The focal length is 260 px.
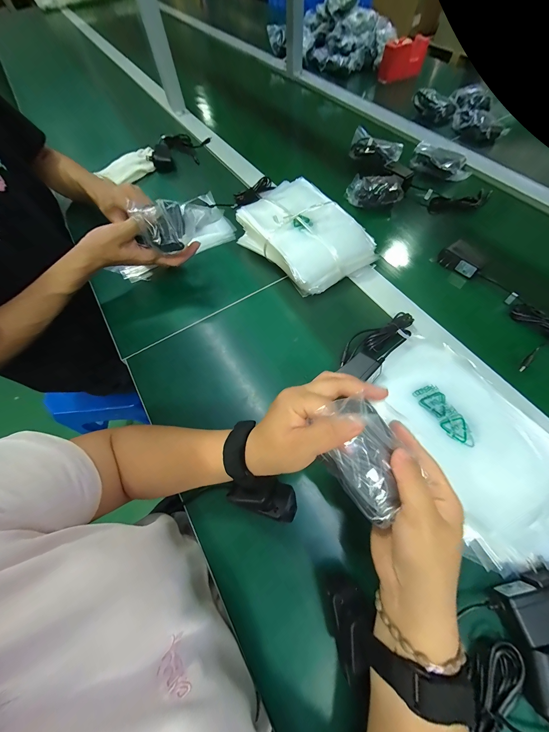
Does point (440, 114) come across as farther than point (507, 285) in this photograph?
No

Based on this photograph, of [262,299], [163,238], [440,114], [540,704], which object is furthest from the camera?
[440,114]

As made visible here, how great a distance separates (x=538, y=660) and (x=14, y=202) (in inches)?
32.72

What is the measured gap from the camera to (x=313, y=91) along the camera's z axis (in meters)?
1.000

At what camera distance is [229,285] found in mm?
468

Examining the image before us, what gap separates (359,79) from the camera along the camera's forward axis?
0.909m

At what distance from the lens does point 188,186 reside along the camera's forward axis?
27.07 inches

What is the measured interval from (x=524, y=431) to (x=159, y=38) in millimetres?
1145

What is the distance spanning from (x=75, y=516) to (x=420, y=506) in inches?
10.23

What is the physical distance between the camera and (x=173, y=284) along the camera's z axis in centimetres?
48.1

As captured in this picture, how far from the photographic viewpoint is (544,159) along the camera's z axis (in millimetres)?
856

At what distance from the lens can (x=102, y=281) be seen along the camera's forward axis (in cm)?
47.6

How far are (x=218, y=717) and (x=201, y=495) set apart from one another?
0.171 m

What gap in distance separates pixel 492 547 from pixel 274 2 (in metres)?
2.540

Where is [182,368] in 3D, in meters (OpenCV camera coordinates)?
(-0.145, 0.004, 0.404)

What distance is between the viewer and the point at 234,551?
290 millimetres

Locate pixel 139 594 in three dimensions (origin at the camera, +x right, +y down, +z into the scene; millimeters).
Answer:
(-93, 157, 176)

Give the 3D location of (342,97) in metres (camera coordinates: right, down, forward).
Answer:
(0.248, -0.985, 0.938)

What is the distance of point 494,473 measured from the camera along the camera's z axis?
28.0 centimetres

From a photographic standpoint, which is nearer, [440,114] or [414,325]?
[414,325]

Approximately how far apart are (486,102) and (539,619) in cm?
108.9

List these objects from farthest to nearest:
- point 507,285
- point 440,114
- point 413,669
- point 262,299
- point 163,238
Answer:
point 507,285, point 440,114, point 262,299, point 163,238, point 413,669

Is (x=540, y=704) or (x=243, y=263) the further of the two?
(x=243, y=263)
